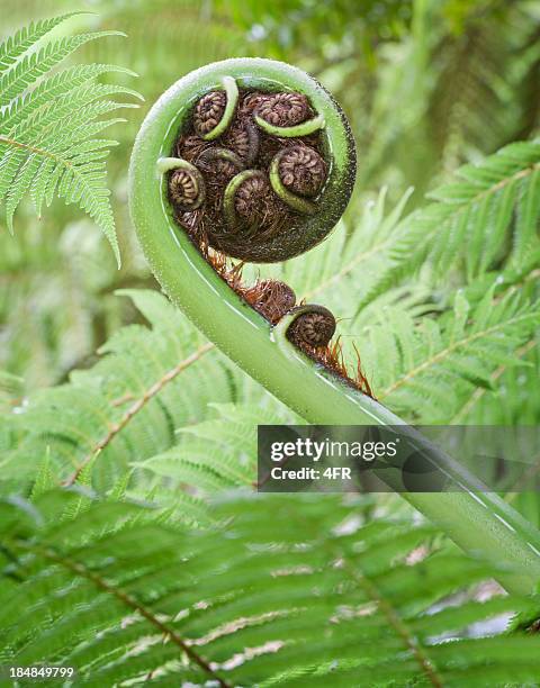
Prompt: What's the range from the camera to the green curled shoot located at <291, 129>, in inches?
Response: 18.7 inches

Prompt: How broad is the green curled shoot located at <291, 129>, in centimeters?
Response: 0.4 centimeters

